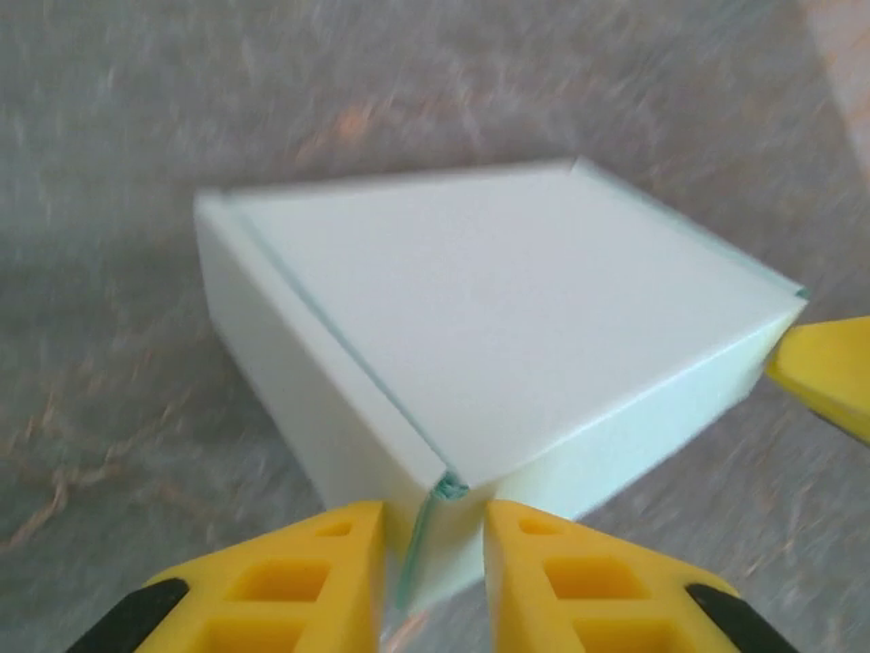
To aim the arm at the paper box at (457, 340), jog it 0 cm to the right and 2 cm up.
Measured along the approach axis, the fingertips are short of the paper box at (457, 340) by 3 cm.
